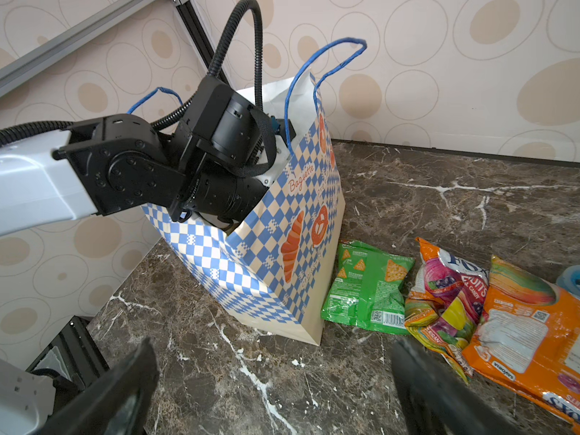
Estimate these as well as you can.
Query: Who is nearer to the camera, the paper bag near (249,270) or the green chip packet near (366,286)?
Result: The paper bag
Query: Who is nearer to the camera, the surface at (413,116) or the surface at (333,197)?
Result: The surface at (333,197)
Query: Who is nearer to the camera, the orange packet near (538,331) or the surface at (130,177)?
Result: The surface at (130,177)
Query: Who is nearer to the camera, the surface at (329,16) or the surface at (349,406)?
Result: The surface at (349,406)
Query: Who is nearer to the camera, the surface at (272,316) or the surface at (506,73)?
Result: The surface at (272,316)
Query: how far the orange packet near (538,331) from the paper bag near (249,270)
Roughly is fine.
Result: ~0.34 metres
